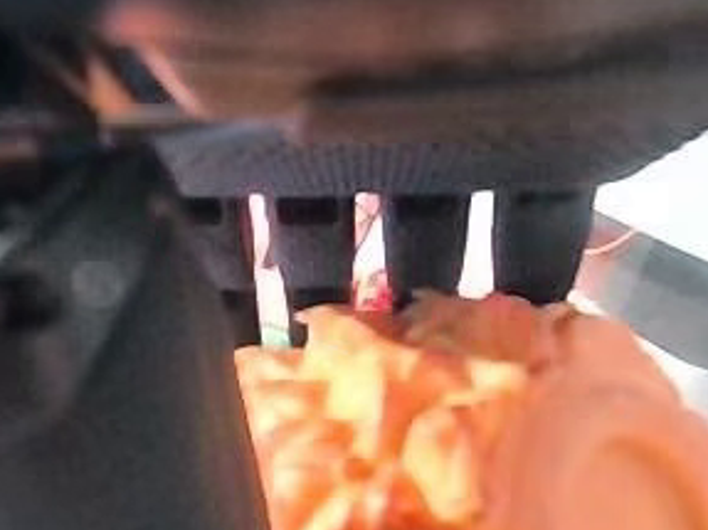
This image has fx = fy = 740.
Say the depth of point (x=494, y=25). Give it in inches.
2.5
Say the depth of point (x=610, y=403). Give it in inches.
3.7
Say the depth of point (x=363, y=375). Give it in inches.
3.9
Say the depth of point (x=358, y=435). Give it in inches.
3.7
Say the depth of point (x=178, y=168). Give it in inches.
2.9
